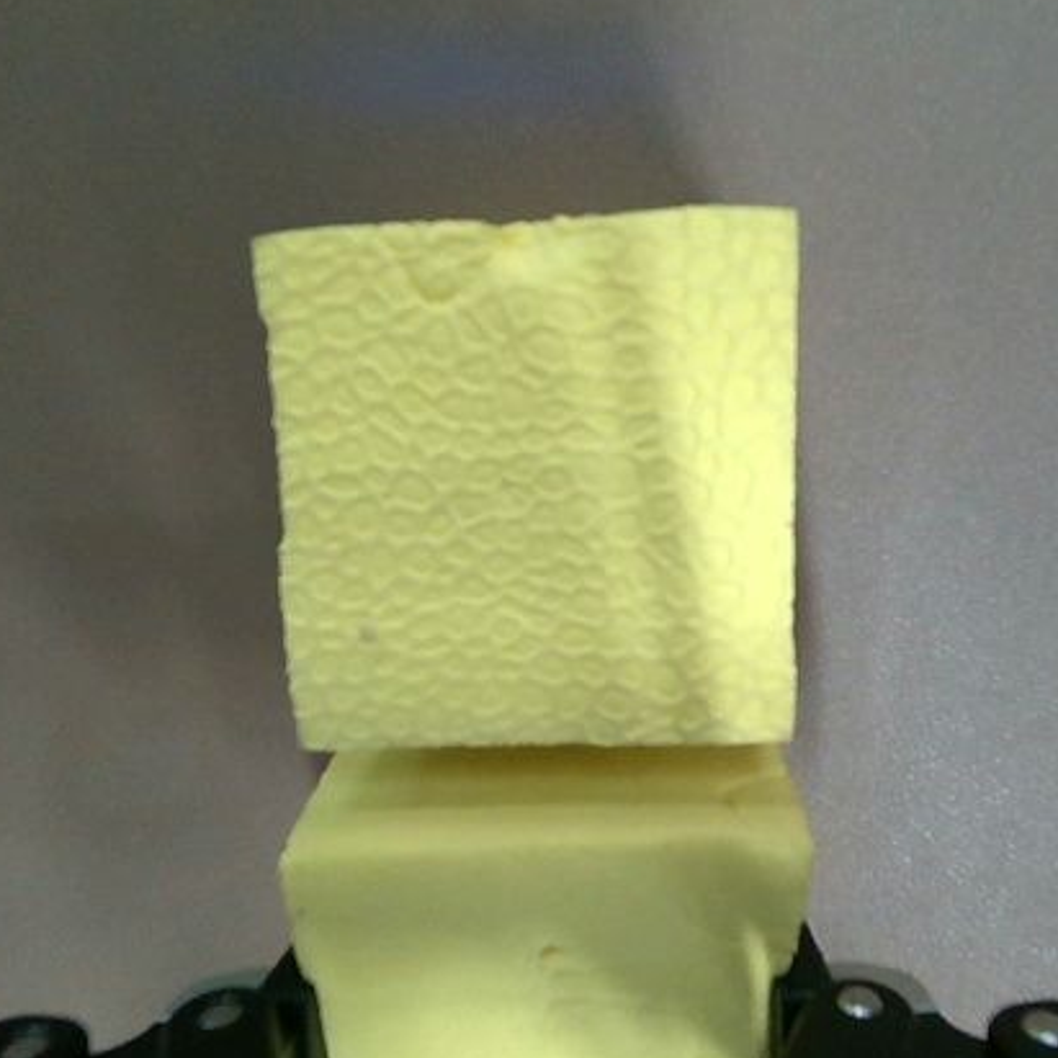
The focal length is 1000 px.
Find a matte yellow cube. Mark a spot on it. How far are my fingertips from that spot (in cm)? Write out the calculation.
Where the fingertips would meet: pixel (566, 902), depth ≈ 16.4 cm
Matte yellow cube: pixel (541, 935), depth ≈ 11.1 cm
Ahead = object depth − fingertip depth = 11.1 − 16.4 = -5.3 cm
Right of the fingertips ≈ 0.1 cm
Down from the fingertips ≈ -1.5 cm
Total distance = √(ahead² + right² + down²) = √((-5.3)² + 0.1² + (-1.5)²) = 5.5 cm
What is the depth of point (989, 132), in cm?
16.0
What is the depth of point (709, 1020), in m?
0.115
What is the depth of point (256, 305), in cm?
16.9
